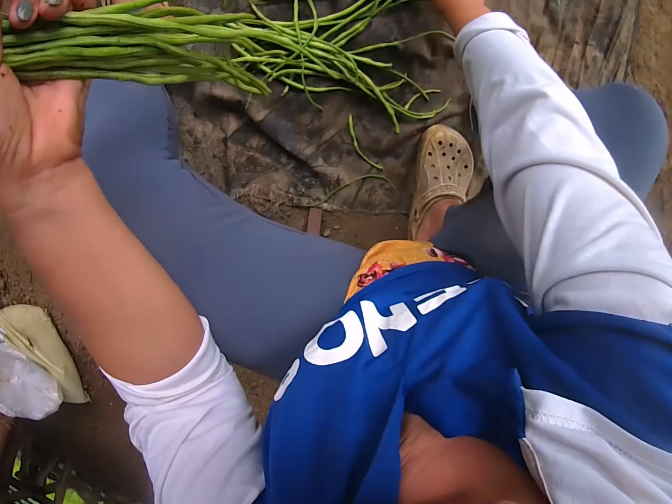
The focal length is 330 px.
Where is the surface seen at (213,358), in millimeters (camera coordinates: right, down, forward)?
(-107, 94, 267)

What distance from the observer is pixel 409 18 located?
1.472 ft

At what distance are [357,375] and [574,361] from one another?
13.8 cm

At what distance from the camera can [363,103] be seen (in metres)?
0.541

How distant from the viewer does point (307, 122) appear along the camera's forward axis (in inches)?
21.55

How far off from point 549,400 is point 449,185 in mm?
468

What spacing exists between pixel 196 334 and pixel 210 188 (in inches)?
5.31

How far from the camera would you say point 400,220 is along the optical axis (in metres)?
0.672

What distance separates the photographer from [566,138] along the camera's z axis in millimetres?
190

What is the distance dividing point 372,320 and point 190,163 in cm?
47.7

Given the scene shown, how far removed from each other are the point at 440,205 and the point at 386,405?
432 mm

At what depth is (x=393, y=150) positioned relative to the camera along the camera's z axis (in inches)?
23.01

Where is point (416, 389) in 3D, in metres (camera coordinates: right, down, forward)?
(0.049, 0.088, 0.195)

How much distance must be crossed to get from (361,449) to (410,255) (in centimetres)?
25.3

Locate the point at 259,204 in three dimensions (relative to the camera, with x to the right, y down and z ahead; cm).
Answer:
(-14.5, -8.8, 61.7)

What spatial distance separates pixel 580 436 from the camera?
0.109 meters

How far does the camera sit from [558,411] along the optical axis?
121mm

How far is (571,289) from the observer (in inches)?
6.26
